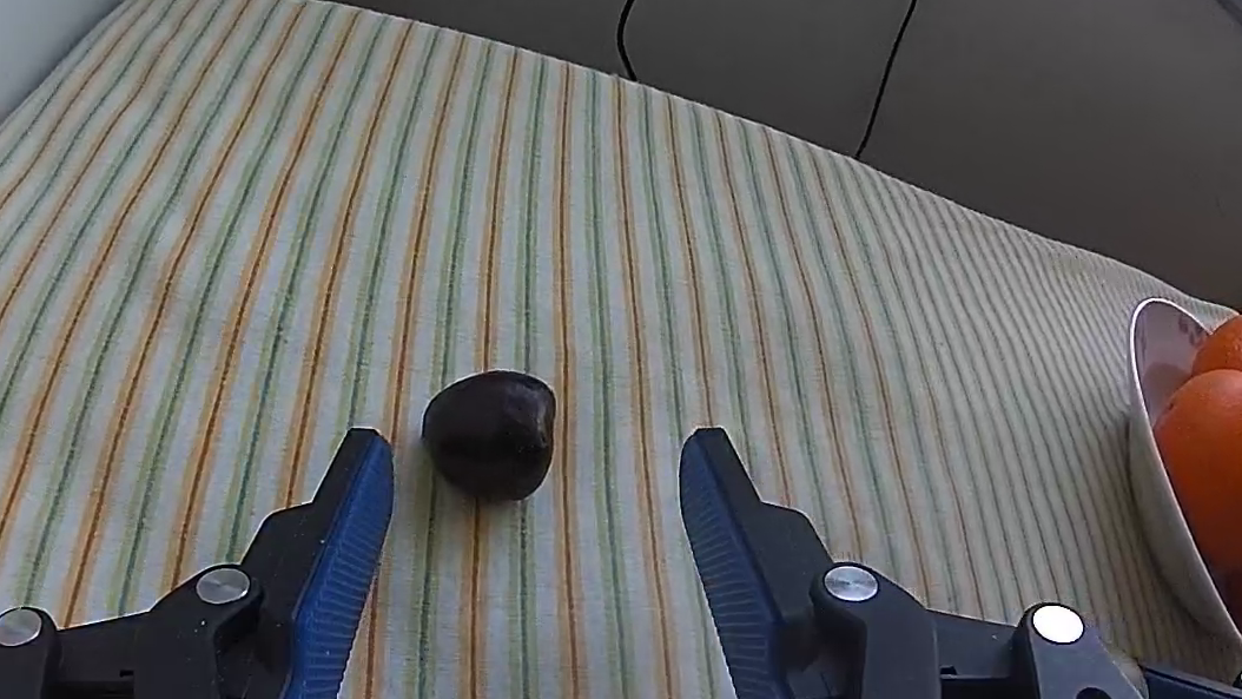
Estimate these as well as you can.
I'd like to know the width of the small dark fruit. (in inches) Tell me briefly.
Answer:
Probably around 1.0 inches.
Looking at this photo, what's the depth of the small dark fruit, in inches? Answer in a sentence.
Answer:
It's 5.0 inches away.
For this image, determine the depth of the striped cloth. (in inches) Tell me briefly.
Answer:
6.7 inches or so.
